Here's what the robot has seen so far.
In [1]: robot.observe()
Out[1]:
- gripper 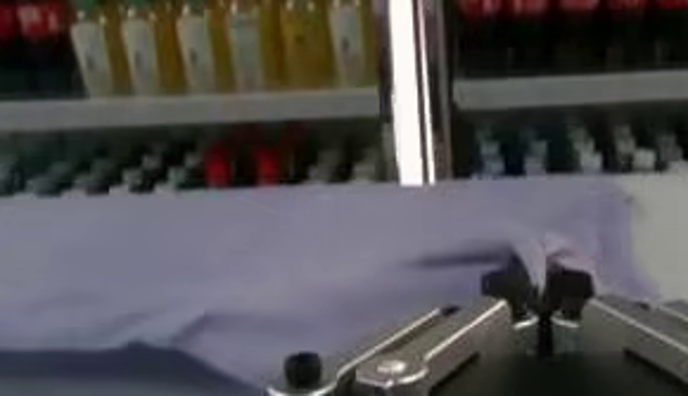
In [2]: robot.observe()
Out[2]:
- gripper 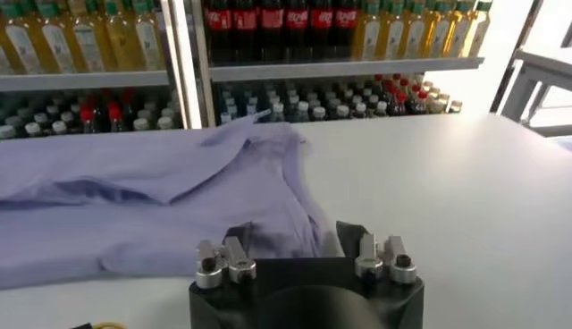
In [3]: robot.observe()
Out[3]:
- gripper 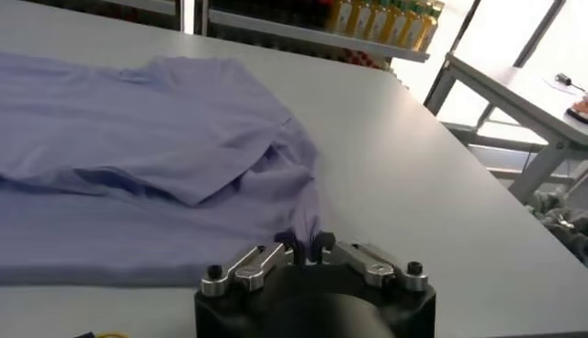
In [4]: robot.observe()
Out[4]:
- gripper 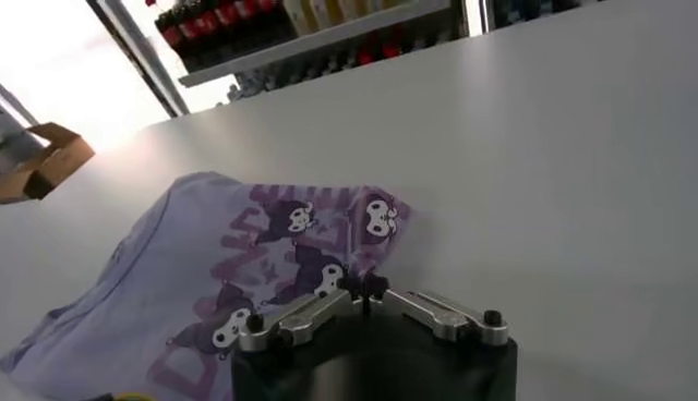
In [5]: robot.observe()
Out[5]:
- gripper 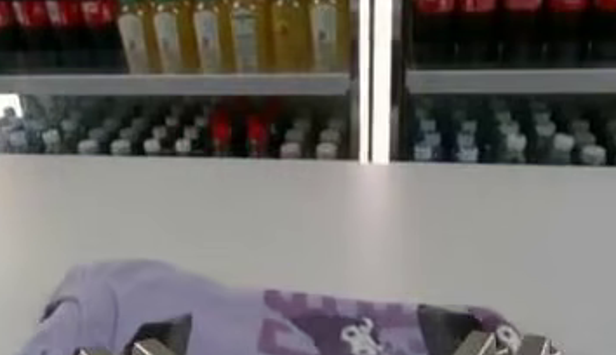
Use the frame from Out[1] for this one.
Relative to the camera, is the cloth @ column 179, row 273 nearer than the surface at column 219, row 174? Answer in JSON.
{"result": true}
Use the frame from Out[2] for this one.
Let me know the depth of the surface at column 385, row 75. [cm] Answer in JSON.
{"result_cm": 113.8}
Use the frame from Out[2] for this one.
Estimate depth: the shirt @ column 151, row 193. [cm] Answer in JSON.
{"result_cm": 25.9}
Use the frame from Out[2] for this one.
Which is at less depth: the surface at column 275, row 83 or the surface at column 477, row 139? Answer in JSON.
{"result": "surface at column 477, row 139"}
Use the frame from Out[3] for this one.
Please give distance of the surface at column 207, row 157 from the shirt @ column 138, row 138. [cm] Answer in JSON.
{"result_cm": 7.8}
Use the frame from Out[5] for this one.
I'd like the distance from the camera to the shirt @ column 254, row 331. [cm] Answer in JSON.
{"result_cm": 32.8}
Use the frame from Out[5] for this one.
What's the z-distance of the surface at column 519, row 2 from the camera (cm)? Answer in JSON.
{"result_cm": 96.1}
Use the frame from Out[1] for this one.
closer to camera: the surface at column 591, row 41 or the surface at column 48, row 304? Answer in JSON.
{"result": "surface at column 48, row 304"}
